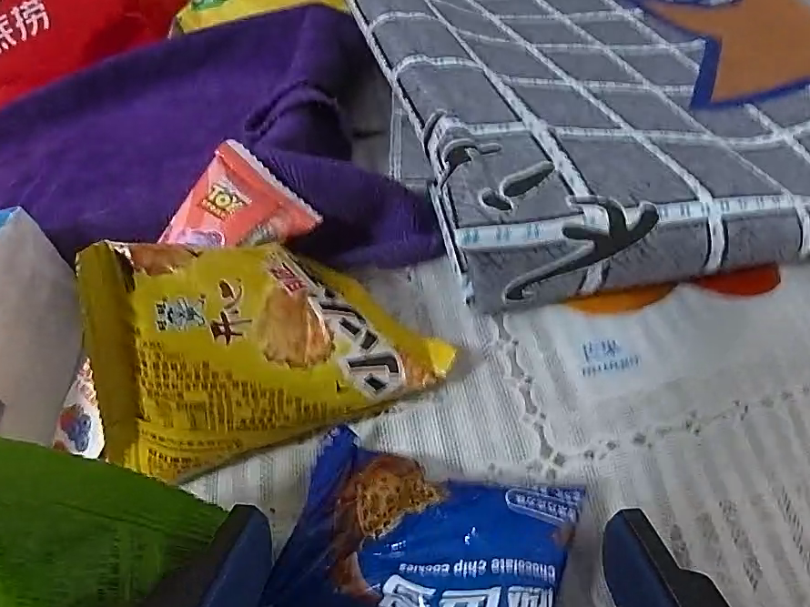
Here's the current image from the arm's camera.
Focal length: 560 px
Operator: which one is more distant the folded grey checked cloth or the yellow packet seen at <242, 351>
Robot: The folded grey checked cloth
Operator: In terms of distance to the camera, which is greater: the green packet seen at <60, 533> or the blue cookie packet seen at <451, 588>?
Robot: The blue cookie packet
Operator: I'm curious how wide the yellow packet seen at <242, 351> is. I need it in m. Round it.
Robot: 0.05 metres
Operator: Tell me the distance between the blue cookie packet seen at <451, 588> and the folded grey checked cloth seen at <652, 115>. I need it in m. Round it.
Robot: 0.17 metres
